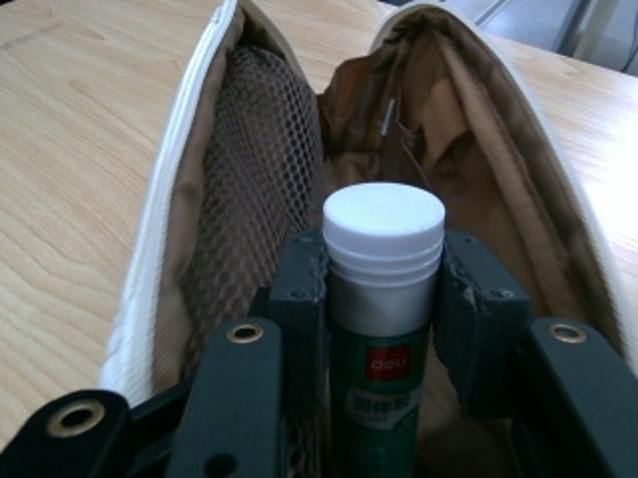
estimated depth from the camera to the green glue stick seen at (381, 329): 9 cm.
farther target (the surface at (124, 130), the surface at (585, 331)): The surface at (124, 130).
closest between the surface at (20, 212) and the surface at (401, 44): The surface at (401, 44).
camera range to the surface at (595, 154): 26 cm.
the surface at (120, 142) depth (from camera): 28 cm.
